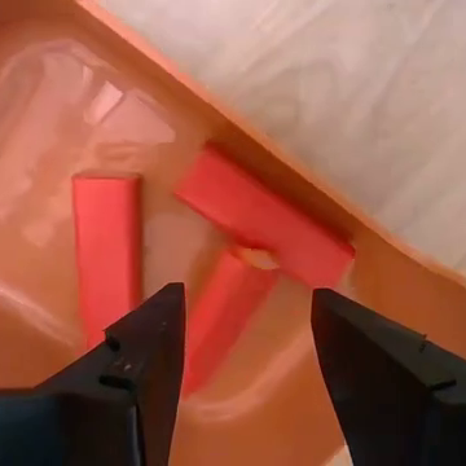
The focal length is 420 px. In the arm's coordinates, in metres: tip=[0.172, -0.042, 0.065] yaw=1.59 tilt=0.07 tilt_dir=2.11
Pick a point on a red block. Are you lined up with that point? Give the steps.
Red block: pixel (104, 194)
Where the gripper would land: (231, 243)
Gap right in the image ≈ -0.048 m
Gap up in the image ≈ 0.019 m
Image right, in the arm's axes = (cos(yaw), sin(yaw)) = (cos(1.59), sin(1.59)) = (-0.019, 1.000)
Image up, in the arm's axes = (-sin(yaw), cos(yaw)) = (-1.000, -0.019)
Move = gap right × image right + gap up × image up = -0.048 × (-0.019, 1.000) + 0.019 × (-1.000, -0.019) = (-0.018, -0.048) m
New position = tip + move = (0.172, -0.042) + (-0.018, -0.048) = (0.154, -0.090) m
Distance to move = √((-0.018)² + (-0.048)²) = 0.051 m
Lined up (within 0.02 m)? 0.051 ≥ 0.02, so no
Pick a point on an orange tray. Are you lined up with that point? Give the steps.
Orange tray: pixel (7, 95)
Where the gripper would land: (231, 243)
Gap right in the image ≈ -0.085 m
Gap up in the image ≈ 0.055 m
Image right, in the arm's axes = (cos(yaw), sin(yaw)) = (cos(1.59), sin(1.59)) = (-0.019, 1.000)
Image up, in the arm's axes = (-sin(yaw), cos(yaw)) = (-1.000, -0.019)
Move = gap right × image right + gap up × image up = -0.085 × (-0.019, 1.000) + 0.055 × (-1.000, -0.019) = (-0.053, -0.086) m
New position = tip + move = (0.172, -0.042) + (-0.053, -0.086) = (0.119, -0.128) m
Distance to move = √((-0.053)² + (-0.086)²) = 0.101 m
Lined up (within 0.02 m)? 0.101 ≥ 0.02, so no
